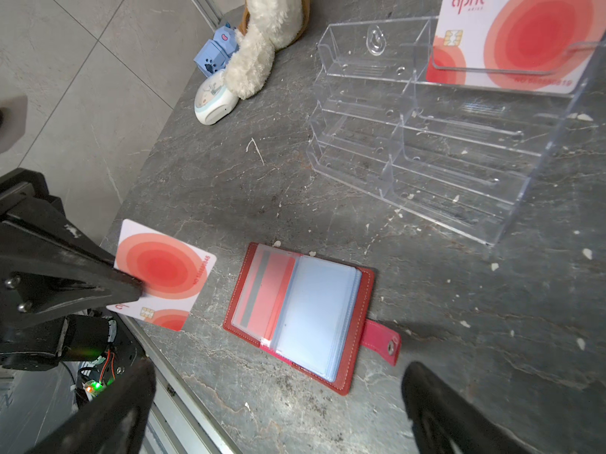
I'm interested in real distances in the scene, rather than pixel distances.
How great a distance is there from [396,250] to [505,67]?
14.5 centimetres

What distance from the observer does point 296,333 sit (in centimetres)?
25.0

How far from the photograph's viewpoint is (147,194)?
52.7 cm

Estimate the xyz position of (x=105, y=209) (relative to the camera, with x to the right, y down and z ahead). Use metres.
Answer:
(-0.519, -0.043, 0.623)

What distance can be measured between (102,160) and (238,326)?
58.7 centimetres

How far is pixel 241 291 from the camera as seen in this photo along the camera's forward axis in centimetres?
30.3

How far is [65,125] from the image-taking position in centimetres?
52.6

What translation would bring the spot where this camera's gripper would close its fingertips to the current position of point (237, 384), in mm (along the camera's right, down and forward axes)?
(-62, 110, 178)

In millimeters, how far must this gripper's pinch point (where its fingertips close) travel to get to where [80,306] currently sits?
147

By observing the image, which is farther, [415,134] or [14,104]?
[415,134]

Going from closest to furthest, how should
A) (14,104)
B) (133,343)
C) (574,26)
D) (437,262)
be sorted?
(14,104)
(574,26)
(437,262)
(133,343)

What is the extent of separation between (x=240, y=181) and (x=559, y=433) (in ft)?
1.26

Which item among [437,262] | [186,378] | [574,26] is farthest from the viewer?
[186,378]

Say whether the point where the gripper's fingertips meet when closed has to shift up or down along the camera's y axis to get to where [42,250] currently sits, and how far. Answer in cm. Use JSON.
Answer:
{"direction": "up", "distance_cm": 3.9}

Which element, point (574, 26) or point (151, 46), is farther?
point (151, 46)

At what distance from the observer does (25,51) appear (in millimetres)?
455

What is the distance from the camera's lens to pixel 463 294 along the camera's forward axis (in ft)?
0.70

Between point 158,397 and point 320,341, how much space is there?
0.24m

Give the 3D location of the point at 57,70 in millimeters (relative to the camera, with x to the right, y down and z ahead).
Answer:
(-526, -314, 497)

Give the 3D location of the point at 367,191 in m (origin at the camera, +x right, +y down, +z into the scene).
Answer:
(0.067, -0.035, 0.282)

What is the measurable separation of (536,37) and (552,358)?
189 mm

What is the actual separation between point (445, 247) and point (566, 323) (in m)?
0.08

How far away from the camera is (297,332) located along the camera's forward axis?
0.25 m

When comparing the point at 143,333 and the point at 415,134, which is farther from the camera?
the point at 143,333

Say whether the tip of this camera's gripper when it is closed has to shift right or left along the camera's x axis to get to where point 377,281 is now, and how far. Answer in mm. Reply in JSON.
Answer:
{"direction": "right", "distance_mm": 78}

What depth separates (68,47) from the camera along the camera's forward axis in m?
0.50

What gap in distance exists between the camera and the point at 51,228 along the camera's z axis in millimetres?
137
